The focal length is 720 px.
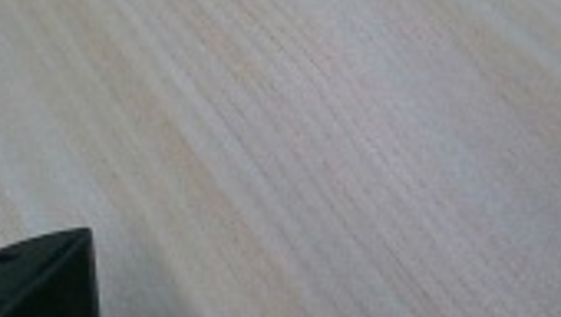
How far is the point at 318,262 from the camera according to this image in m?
0.105

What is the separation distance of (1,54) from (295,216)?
61 mm

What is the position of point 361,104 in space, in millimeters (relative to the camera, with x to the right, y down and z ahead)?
(14, -9, 119)

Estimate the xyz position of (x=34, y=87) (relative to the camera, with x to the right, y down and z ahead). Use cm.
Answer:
(-4.1, -1.2, 12.8)

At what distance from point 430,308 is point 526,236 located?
0.061ft

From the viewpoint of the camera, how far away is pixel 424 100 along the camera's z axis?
118 millimetres

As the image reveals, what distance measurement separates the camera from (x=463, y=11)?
127 millimetres

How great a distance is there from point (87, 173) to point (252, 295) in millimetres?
34

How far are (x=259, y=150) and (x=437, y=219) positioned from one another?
31 mm

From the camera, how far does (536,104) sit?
0.115m

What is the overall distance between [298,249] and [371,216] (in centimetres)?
1.2

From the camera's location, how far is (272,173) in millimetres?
114

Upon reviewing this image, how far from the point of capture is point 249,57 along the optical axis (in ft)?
0.414

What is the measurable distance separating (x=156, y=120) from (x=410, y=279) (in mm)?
49

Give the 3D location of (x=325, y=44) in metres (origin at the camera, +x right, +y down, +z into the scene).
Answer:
(0.008, -0.020, 0.126)

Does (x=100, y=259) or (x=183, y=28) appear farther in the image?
(x=183, y=28)

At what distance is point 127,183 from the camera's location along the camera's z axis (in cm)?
11.6

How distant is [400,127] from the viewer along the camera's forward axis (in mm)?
116

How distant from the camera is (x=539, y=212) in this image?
0.345ft
